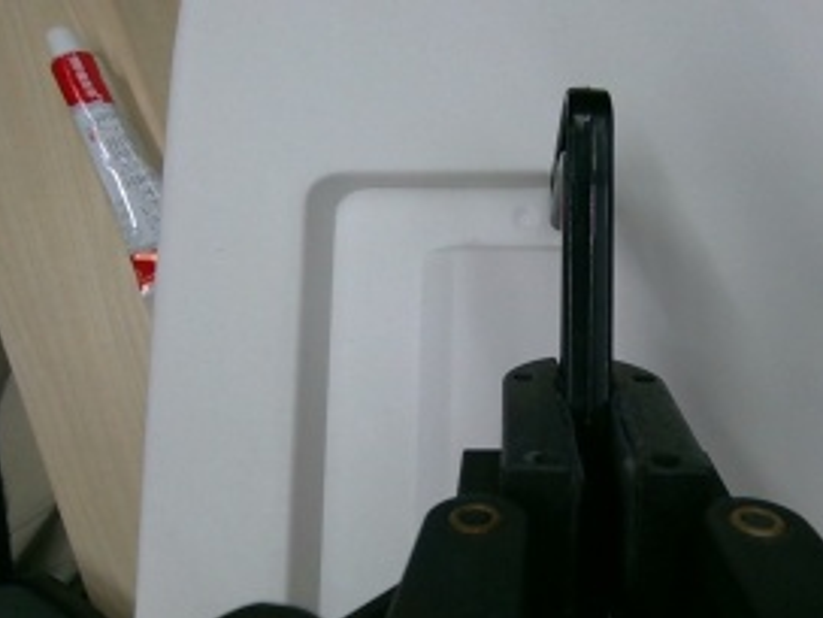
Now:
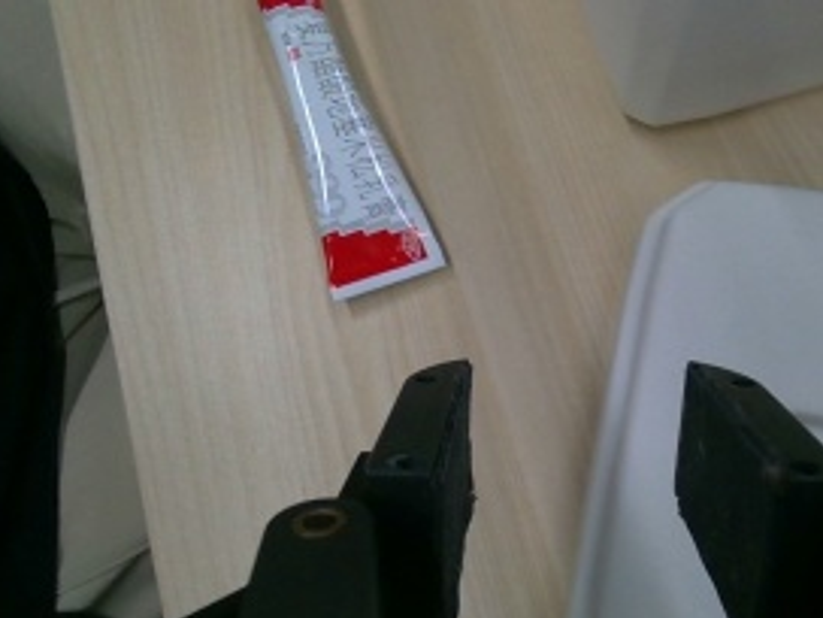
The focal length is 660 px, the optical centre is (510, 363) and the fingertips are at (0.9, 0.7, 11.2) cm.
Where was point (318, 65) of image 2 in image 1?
[111, 142]
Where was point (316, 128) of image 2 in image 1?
[120, 183]
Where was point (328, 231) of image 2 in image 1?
[134, 250]
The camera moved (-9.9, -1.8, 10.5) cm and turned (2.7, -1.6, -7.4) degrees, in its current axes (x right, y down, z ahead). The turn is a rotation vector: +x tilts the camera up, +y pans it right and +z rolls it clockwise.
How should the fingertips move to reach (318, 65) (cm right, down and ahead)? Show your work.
In image 1: (111, 142)
Lens distortion: small
Without the rotation = (111, 142) rotated by (-2.7, 1.6, 7.4) degrees = (170, 133)
Shift in x = 170 − 318 = -148 px
Pixels from centre = 170 − 510 = -340 px
Depth = (focal length × move right − pixels from centre × move ahead) / shift = (660 × (-9.9) − (-340) × 10.5) / (-148) = (-6534 − (-3570)) / (-148) = -2964 / (-148) = 20.0 cm
Right of the camera = (x − centre x) × depth / focal length = (318 − 510) × 20.0 / 660 = -5.8 cm
Down from the camera = (y − centre y) × depth / focal length = (65 − 363) × 20.0 / 660 = -9.0 cm
From the fingertips = (right, down, depth) − fingertips = (-5.8, -9.0, 20.0) − (0.9, 0.7, 11.2) = (-6.7, -9.7, 8.8) cm
Between the fingers? no
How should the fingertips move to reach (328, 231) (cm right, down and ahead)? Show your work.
In image 1: (134, 250)
Lens distortion: small
Without the rotation = (134, 250) rotated by (-2.7, 1.6, 7.4) degrees = (176, 238)
Shift in x = 176 − 328 = -152 px
Pixels from centre = 176 − 510 = -334 px
Depth = (focal length × move right − pixels from centre × move ahead) / shift = (660 × (-9.9) − (-334) × 10.5) / (-152) = (-6534 − (-3507)) / (-152) = -3027 / (-152) = 19.9 cm
Right of the camera = (x − centre x) × depth / focal length = (328 − 510) × 19.9 / 660 = -5.5 cm
Down from the camera = (y − centre y) × depth / focal length = (231 − 363) × 19.9 / 660 = -4.0 cm
From the fingertips = (right, down, depth) − fingertips = (-5.5, -4.0, 19.9) − (0.9, 0.7, 11.2) = (-6.4, -4.7, 8.7) cm
Between the fingers? no
